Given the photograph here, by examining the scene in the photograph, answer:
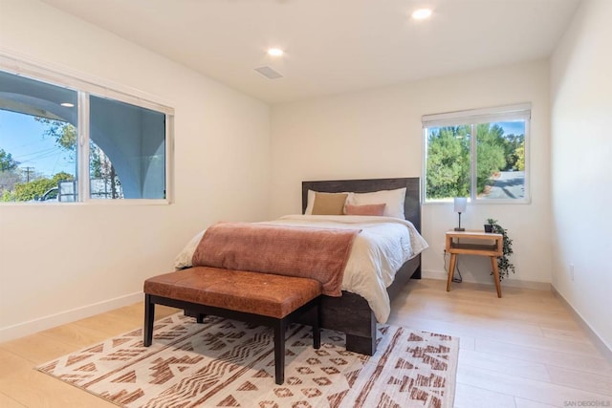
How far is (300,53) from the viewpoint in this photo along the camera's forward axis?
3072mm

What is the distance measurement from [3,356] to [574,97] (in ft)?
14.1

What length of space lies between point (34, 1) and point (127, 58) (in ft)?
2.28

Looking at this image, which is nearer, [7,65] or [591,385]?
[591,385]

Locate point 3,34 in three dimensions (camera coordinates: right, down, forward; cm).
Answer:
(-200, -112, 207)

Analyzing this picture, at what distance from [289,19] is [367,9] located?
2.02 feet

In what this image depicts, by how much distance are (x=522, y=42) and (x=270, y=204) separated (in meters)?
3.55

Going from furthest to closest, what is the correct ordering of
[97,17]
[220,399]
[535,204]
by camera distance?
[535,204], [97,17], [220,399]

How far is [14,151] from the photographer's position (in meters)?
2.24

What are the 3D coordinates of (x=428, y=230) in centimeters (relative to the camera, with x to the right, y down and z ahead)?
(148, 32, 377)

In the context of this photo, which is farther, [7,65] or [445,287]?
[445,287]

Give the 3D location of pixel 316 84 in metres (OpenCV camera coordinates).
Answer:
(0.14, -1.50, 3.92)

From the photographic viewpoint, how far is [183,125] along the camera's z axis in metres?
3.38

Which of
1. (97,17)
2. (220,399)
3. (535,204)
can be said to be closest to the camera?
(220,399)

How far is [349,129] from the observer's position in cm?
423

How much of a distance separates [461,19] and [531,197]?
199 cm

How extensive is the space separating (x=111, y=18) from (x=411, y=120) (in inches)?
125

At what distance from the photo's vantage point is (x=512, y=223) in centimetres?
340

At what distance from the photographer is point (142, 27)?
2.62 m

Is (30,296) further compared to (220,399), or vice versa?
(30,296)

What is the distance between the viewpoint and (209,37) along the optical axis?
2.79 metres

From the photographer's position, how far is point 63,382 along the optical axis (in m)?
1.59

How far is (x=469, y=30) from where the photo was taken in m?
2.65
